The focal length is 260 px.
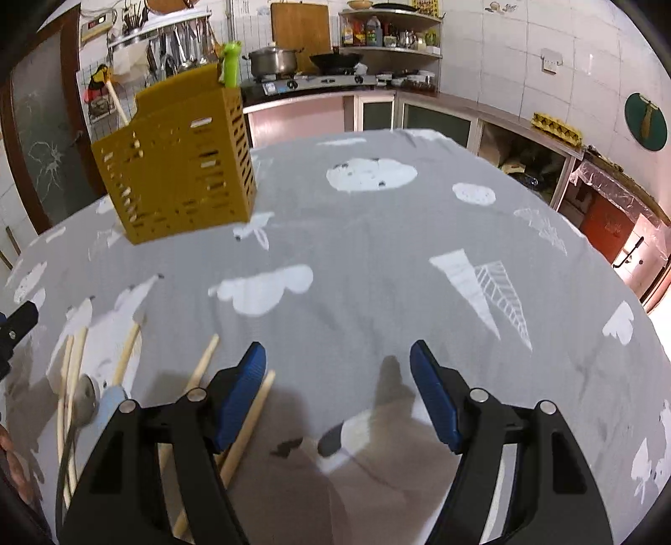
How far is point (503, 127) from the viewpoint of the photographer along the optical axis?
875 mm

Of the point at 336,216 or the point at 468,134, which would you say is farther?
the point at 468,134

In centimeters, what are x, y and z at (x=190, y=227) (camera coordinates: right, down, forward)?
(-14.8, -4.8, 23.0)

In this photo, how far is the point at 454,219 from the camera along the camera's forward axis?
0.747 ft

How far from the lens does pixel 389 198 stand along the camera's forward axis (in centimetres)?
25.5

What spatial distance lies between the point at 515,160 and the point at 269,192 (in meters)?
1.429

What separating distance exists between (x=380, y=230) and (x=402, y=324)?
9.4cm

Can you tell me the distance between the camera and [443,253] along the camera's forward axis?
19.5cm

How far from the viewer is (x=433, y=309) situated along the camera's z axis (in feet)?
0.519

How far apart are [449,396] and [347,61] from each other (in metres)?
1.613

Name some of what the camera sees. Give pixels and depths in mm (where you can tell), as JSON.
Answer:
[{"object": "pot", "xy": [273, 61], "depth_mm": 914}, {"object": "spoon", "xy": [86, 398]}]

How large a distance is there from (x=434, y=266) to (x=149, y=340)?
216mm

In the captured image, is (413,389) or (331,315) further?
(331,315)

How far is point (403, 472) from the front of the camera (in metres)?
0.092

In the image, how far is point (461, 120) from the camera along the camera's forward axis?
1.034 metres

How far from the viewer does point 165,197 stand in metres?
0.202

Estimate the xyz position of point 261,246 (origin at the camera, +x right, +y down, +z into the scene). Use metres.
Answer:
(-0.062, -0.024, 0.208)
